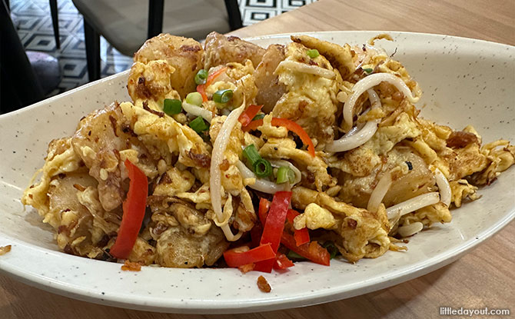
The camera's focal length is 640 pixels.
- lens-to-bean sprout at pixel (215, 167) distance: 0.276m
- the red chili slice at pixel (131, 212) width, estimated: 0.009m
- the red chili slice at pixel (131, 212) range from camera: 0.277m
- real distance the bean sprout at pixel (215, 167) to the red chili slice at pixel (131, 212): 0.041m
